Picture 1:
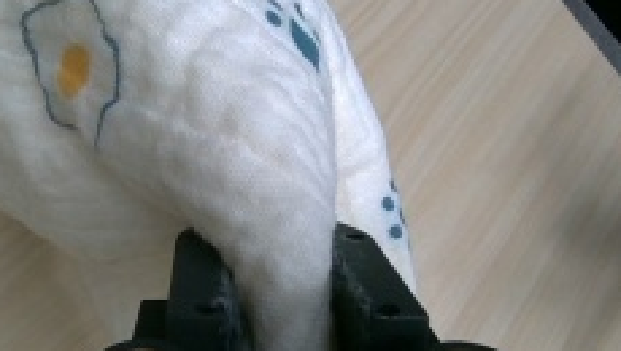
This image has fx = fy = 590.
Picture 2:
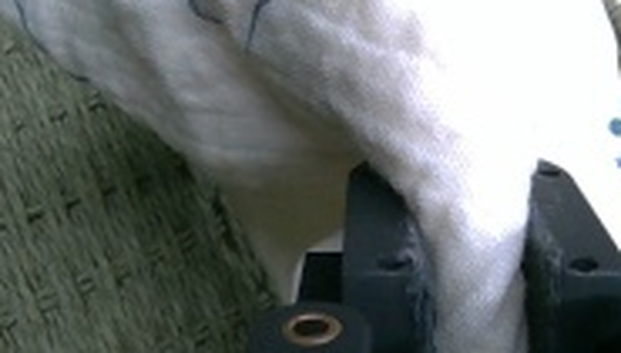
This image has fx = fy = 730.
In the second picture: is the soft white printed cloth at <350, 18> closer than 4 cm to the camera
no

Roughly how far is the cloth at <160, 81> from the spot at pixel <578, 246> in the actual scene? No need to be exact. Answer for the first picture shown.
approximately 33 cm

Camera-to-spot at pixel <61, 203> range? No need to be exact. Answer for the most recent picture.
approximately 22 cm

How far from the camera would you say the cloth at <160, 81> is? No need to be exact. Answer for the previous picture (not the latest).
approximately 8 cm

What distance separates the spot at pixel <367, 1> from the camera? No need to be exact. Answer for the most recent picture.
approximately 8 cm

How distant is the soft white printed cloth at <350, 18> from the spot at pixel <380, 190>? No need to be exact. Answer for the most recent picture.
approximately 2 cm

